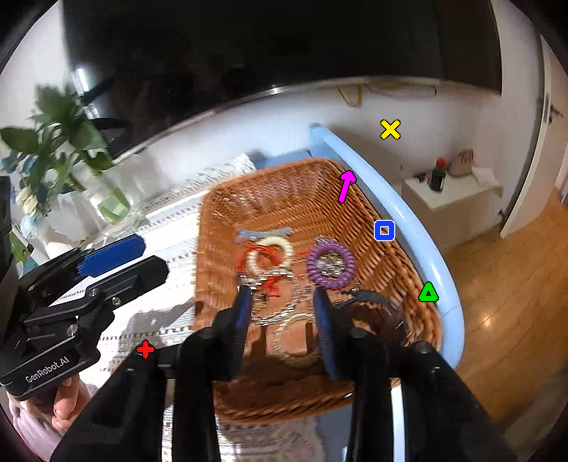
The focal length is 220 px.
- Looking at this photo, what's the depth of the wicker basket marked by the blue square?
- 0.199 m.
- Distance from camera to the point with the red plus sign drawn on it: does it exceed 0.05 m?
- Yes.
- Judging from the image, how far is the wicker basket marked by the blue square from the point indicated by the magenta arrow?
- 0.100 m.
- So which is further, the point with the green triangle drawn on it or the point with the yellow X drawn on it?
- The point with the yellow X drawn on it.
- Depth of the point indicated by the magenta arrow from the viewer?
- 0.263 m.
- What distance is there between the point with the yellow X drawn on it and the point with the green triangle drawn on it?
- 0.459 m.
